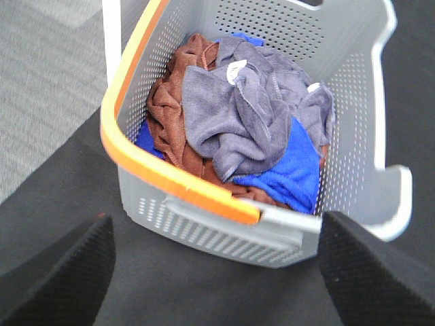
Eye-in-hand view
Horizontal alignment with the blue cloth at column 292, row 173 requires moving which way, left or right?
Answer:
right
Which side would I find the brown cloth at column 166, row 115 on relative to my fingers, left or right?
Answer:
left
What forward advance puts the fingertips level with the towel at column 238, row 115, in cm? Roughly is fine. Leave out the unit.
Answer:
28
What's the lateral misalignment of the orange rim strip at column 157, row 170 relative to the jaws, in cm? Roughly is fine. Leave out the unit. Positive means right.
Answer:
-4
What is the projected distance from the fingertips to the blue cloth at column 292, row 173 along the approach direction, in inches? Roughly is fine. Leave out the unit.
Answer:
11
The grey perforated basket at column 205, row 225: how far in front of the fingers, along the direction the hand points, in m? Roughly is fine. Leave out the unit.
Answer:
0.15
